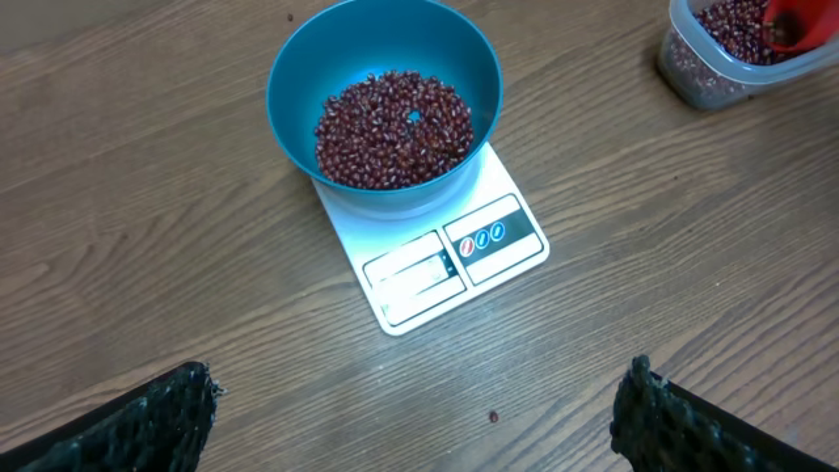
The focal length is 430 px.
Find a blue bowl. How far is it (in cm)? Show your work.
Location: (376, 37)
Opposite edges: (298, 30), (472, 159)
Size in the image = √((472 - 298)² + (159 - 30)²) = 217 px
Physical size ≈ 16.5 cm
Depth = focal length × physical size / size in the image = 430 × 16.5 / 217 = 32.7 cm
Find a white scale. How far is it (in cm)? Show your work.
Location: (433, 255)
Opposite edges: (350, 262), (512, 181)
Size in the image = √((512 - 350)² + (262 - 181)²) = 181 px
Physical size ≈ 15.2 cm
Depth = focal length × physical size / size in the image = 430 × 15.2 / 181 = 36.1 cm
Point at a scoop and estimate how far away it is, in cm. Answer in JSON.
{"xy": [796, 30], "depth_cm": 38.5}
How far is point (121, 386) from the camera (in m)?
0.338
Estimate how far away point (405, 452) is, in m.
0.318
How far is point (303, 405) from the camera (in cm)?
33.0
